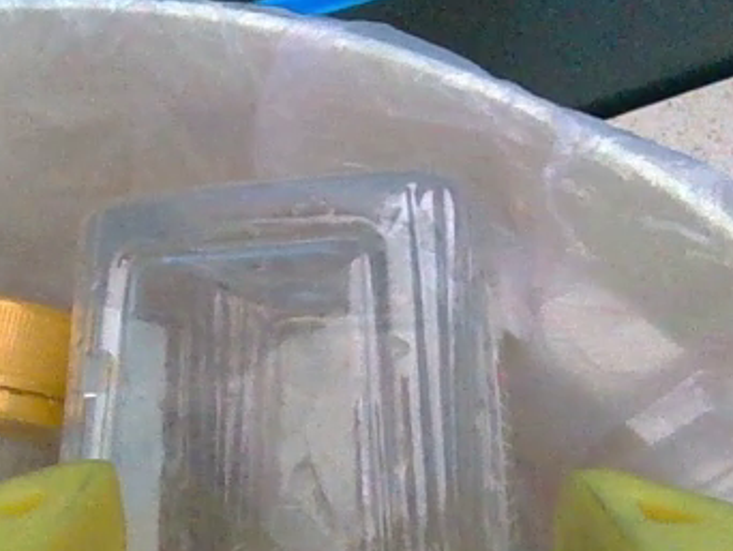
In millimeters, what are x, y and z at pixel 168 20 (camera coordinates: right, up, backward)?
(-29, 38, -119)

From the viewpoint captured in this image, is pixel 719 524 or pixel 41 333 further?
pixel 41 333

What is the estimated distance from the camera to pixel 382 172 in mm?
127

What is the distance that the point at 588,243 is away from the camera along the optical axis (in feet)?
0.38

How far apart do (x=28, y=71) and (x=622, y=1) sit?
0.35 m

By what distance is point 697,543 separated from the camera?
7.5 cm

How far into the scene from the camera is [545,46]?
41.3cm

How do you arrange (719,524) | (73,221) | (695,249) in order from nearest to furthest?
(719,524), (695,249), (73,221)

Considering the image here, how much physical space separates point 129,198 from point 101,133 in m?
0.02

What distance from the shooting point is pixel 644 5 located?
419 mm

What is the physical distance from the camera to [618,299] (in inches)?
4.64

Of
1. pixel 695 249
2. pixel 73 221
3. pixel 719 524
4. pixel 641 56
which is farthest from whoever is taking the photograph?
pixel 641 56

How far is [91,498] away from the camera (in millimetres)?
84

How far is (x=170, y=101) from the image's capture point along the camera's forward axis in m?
0.13

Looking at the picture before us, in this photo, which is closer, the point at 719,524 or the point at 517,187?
the point at 719,524

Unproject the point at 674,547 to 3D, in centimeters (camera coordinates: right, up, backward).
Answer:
(2.6, -2.3, -7.4)

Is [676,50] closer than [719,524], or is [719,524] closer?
[719,524]

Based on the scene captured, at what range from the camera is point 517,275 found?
0.427 feet

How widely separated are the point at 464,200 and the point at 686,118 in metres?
0.41

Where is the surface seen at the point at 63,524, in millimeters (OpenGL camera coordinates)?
(-28, -23, -77)

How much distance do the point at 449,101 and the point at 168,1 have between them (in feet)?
0.15

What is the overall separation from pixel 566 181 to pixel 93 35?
7.2 cm

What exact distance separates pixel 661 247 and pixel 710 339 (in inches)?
0.53
